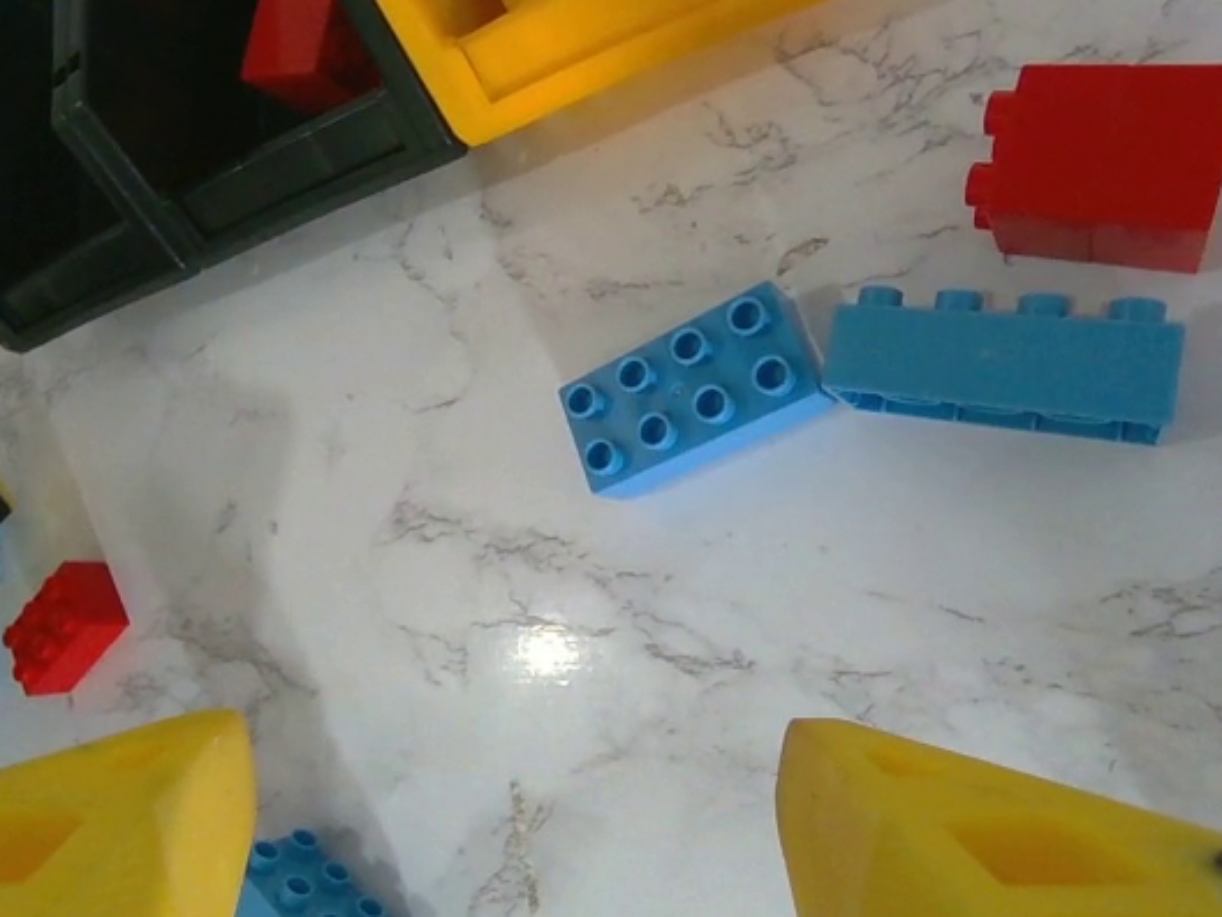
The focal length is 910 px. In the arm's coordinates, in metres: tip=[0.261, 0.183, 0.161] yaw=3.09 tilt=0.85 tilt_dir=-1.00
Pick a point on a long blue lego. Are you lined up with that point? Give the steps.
Long blue lego: at (1044, 369)
Spot straight below the gripper: (867, 685)
Gap right in the image ~ 0.046 m
Gap up in the image ~ 0.062 m
Image right, in the arm's axes = (cos(yaw), sin(yaw)) = (cos(3.09), sin(3.09)) = (-0.999, 0.052)
Image up, in the arm's axes = (-sin(yaw), cos(yaw)) = (-0.052, -0.999)
Move = gap right * image right + gap up * image up = 0.046 * (-0.999, 0.052) + 0.062 * (-0.052, -0.999) = (-0.049, -0.060) m
New position = tip + move = (0.261, 0.183) + (-0.049, -0.060) = (0.212, 0.123) m
Distance to move = sqrt((-0.049)**2 + (-0.060)**2) = 0.077 m
Lined up (within 0.02 m)? 0.077 >= 0.02, so no
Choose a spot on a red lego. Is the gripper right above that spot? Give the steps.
Red lego: at (1105, 172)
Spot straight below the gripper: (867, 685)
Gap right in the image ~ 0.060 m
Gap up in the image ~ 0.099 m
Image right, in the arm's axes = (cos(yaw), sin(yaw)) = (cos(3.09), sin(3.09)) = (-0.999, 0.052)
Image up, in the arm's axes = (-sin(yaw), cos(yaw)) = (-0.052, -0.999)
Move = gap right * image right + gap up * image up = 0.060 * (-0.999, 0.052) + 0.099 * (-0.052, -0.999) = (-0.065, -0.096) m
New position = tip + move = (0.261, 0.183) + (-0.065, -0.096) = (0.196, 0.087) m
Distance to move = sqrt((-0.065)**2 + (-0.096)**2) = 0.116 m
Lined up (within 0.02 m)? 0.116 >= 0.02, so no
